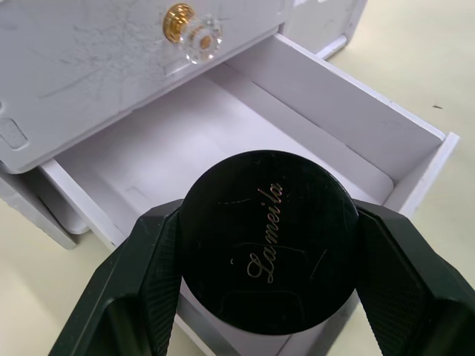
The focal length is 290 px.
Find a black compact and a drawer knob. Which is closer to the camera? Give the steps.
Black compact: pixel (268, 240), depth: about 7.5 cm
Drawer knob: pixel (197, 35), depth: about 11.3 cm
Compare the depths: 7.5 < 11.3
Answer: black compact
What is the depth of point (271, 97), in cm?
20.0
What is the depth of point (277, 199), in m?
0.077
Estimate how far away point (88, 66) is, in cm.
9.1
